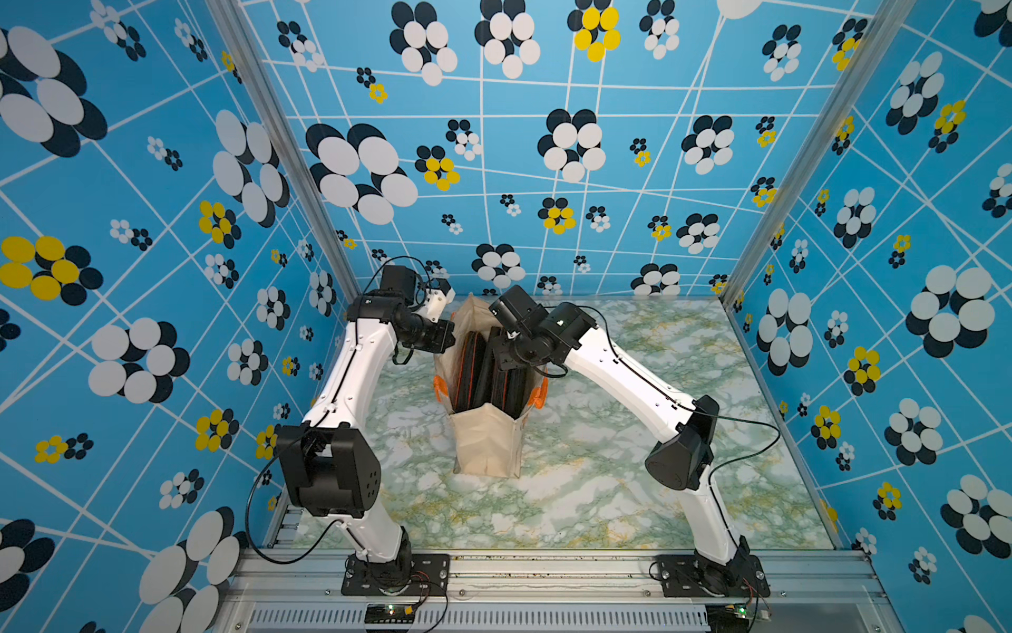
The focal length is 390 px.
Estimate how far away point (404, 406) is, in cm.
99.6
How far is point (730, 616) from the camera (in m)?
0.718
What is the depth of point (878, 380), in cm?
74.9
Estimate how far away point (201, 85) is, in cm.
65.6
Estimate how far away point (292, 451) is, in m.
0.444
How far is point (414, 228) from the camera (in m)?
1.075
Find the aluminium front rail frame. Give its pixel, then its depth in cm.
(299, 590), 73.7 cm
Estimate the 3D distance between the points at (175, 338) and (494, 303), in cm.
51.3
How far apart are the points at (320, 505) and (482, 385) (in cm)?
40.7
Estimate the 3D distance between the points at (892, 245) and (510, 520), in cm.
90.8
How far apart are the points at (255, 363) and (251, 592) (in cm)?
43.9
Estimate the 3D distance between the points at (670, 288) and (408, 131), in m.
0.880
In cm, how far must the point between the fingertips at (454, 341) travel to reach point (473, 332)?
9.0
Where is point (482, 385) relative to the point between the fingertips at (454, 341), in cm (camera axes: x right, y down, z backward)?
6.2, 9.6, 1.4
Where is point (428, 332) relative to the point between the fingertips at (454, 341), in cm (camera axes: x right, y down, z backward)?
-3.0, -1.9, 11.7
